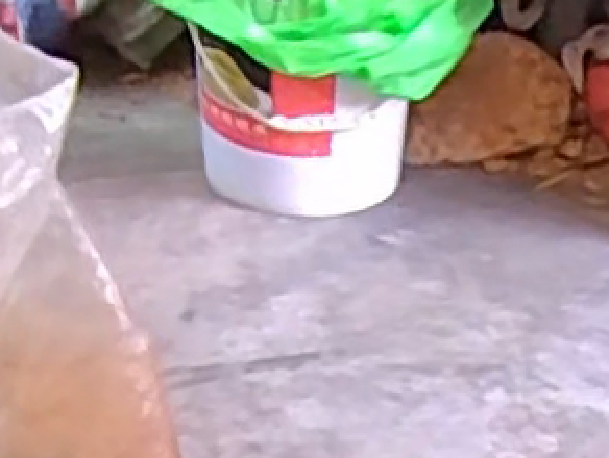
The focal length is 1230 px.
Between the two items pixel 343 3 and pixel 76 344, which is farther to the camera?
pixel 343 3

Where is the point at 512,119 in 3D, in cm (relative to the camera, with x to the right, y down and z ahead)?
(26.5, -14.0, 155.6)

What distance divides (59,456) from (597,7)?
1.543 meters

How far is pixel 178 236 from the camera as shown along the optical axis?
1.362m

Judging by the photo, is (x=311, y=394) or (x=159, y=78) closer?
(x=311, y=394)

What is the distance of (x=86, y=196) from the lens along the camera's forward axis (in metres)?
1.454

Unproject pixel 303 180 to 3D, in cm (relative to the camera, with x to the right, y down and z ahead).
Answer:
(-0.1, -5.6, 140.3)

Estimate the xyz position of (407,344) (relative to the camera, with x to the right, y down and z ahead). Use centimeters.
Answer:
(10.2, 11.4, 120.5)

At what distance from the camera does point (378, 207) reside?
56.79 inches

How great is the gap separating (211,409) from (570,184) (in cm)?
61.0

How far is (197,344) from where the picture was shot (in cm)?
119.9

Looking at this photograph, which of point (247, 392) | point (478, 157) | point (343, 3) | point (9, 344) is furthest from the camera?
point (478, 157)

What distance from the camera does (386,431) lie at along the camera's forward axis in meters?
1.080

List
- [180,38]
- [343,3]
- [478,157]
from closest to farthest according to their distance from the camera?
[343,3]
[478,157]
[180,38]

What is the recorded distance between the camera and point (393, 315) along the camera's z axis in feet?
4.118

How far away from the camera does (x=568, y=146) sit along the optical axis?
1554mm

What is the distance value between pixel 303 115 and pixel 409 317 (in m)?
0.255

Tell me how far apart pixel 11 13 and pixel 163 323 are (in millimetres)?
628

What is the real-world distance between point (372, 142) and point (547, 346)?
326mm

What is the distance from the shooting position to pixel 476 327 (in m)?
1.233

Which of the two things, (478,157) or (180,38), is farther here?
(180,38)

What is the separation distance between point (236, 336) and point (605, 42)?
74.4 centimetres

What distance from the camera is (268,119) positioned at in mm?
1353
